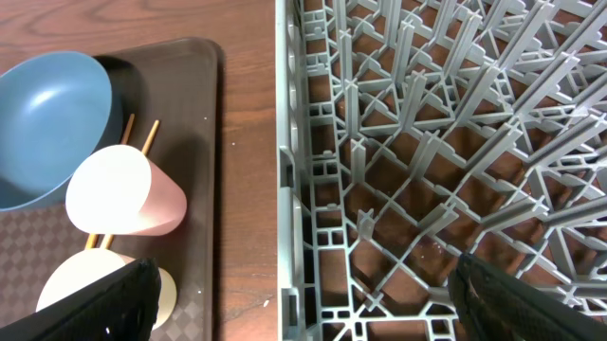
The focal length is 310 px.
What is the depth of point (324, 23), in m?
0.363
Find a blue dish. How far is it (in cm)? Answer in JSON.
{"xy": [60, 105], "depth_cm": 40.1}
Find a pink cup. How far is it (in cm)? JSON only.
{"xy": [125, 200], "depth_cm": 24.7}
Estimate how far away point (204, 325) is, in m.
0.283
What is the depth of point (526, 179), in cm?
26.7
